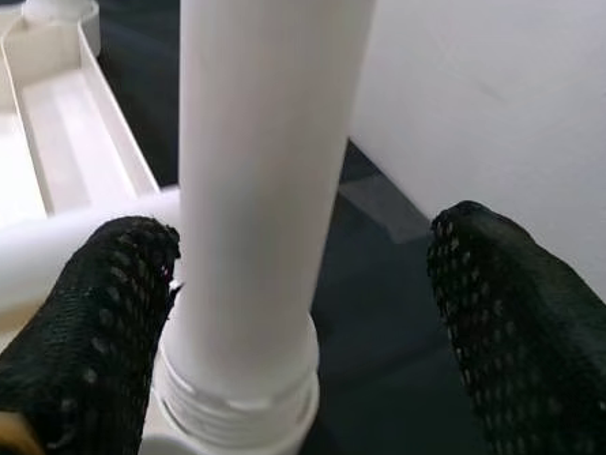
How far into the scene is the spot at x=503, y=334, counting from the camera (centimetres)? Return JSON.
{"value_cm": 8}
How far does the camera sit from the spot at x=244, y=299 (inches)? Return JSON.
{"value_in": 6}
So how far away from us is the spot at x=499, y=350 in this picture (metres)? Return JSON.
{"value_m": 0.08}
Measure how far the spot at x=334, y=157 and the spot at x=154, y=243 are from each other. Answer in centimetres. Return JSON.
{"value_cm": 5}
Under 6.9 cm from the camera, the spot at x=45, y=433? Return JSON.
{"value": true}
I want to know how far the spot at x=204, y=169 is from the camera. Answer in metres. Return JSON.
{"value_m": 0.13}
